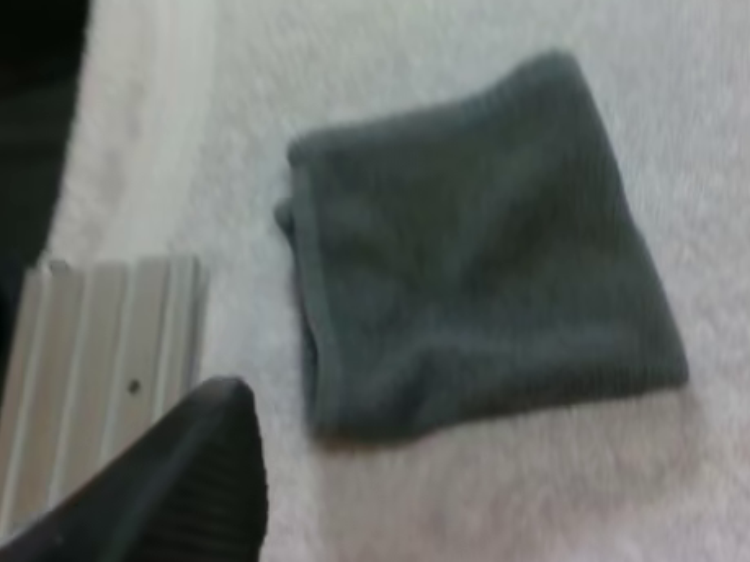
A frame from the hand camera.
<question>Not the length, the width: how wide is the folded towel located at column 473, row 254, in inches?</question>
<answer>Just about 5.4 inches.</answer>
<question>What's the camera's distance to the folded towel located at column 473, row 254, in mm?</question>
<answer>About 410 millimeters.</answer>
